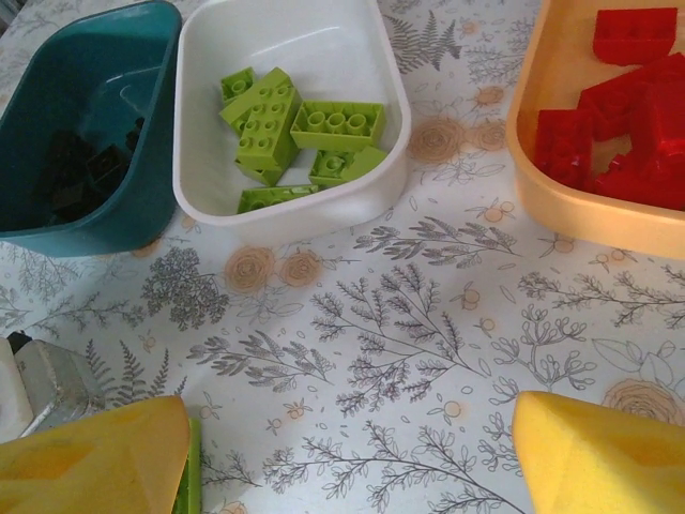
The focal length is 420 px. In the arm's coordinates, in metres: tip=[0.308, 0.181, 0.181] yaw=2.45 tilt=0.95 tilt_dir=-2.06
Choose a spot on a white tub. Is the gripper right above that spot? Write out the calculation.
White tub: pixel (329, 43)
Spot straight below the gripper: (426, 450)
Gap right in the picture ≈ -0.054 m
Gap up in the picture ≈ 0.347 m
Picture right, in the arm's axes = (cos(yaw), sin(yaw)) = (cos(2.45), sin(2.45)) = (-0.770, 0.638)
Picture up, in the arm's axes = (-sin(yaw), cos(yaw)) = (-0.638, -0.770)
Move = gap right * picture right + gap up * picture up = -0.054 * (-0.770, 0.638) + 0.347 * (-0.638, -0.770) = (-0.180, -0.302) m
New position = tip + move = (0.308, 0.181) + (-0.180, -0.302) = (0.128, -0.121) m
Distance to move = sqrt((-0.180)^2 + (-0.302)^2) = 0.352 m
Lined up (within 0.02 m)? 0.352 >= 0.02, so no
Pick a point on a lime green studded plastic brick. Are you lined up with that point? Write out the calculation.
Lime green studded plastic brick: pixel (326, 125)
Spot straight below the gripper: (426, 450)
Gap right in the picture ≈ -0.046 m
Gap up in the picture ≈ 0.216 m
Picture right, in the arm's axes = (cos(yaw), sin(yaw)) = (cos(2.45), sin(2.45)) = (-0.770, 0.638)
Picture up, in the arm's axes = (-sin(yaw), cos(yaw)) = (-0.638, -0.770)
Move = gap right * picture right + gap up * picture up = -0.046 * (-0.770, 0.638) + 0.216 * (-0.638, -0.770) = (-0.102, -0.196) m
New position = tip + move = (0.308, 0.181) + (-0.102, -0.196) = (0.206, -0.015) m
Distance to move = sqrt((-0.102)^2 + (-0.196)^2) = 0.221 m
Lined up (within 0.02 m)? 0.221 >= 0.02, so no
